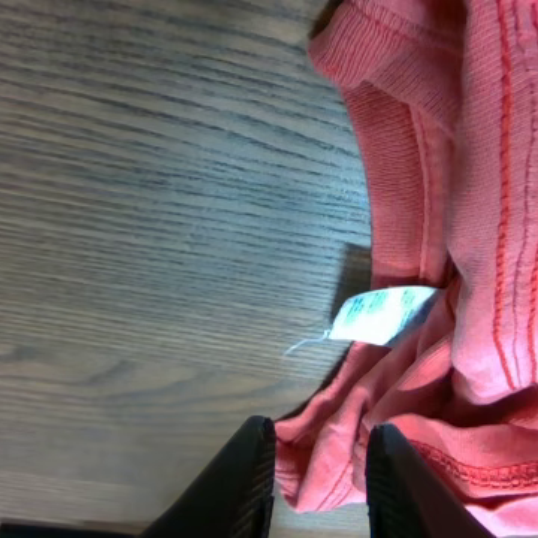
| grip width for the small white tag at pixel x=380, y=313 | 28 mm. |
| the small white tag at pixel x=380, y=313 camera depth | 156 mm. |
